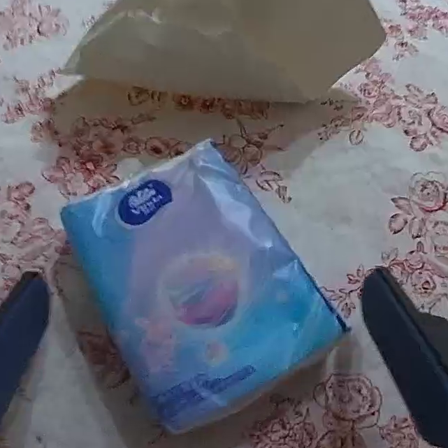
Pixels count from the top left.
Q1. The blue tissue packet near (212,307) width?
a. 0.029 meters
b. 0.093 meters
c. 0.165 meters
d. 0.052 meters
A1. d.

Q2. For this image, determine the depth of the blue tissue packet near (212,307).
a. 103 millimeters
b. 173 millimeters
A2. a.

